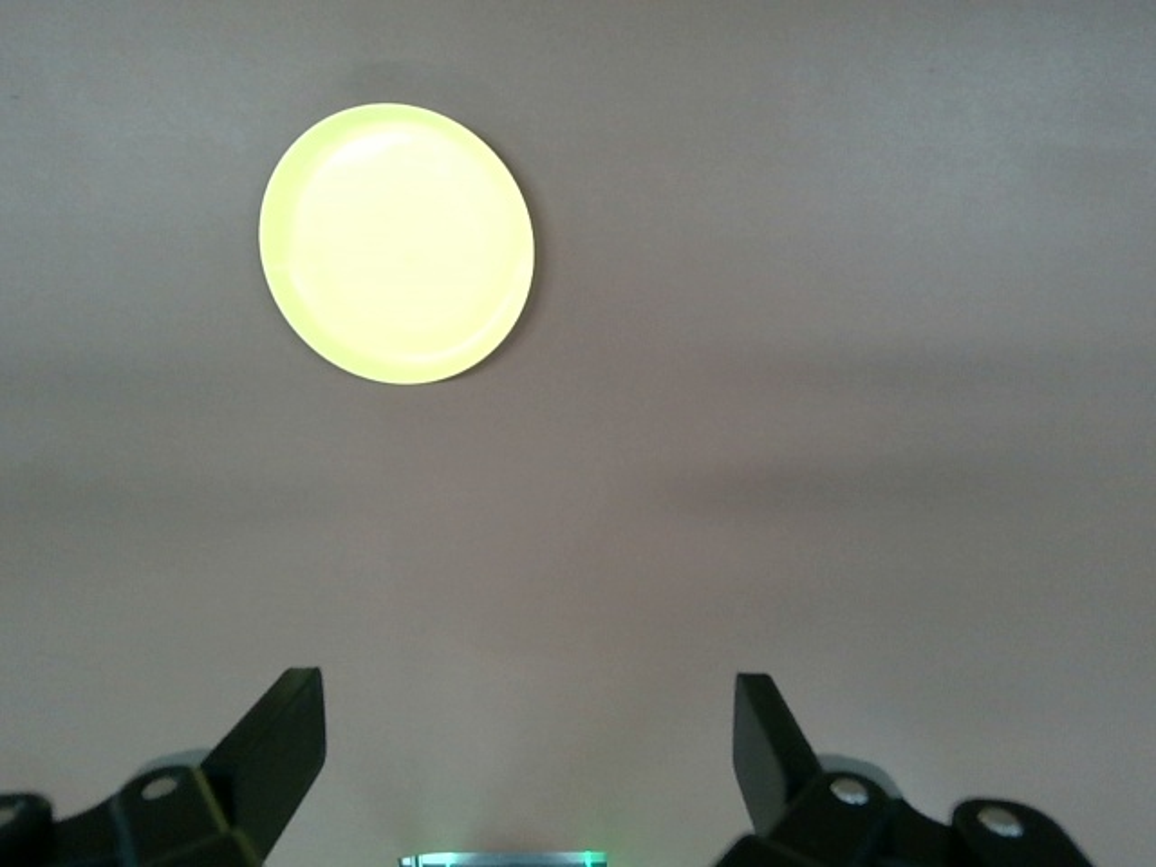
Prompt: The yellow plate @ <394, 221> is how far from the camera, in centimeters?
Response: 47.9

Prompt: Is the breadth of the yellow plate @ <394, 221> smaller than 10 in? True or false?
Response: true

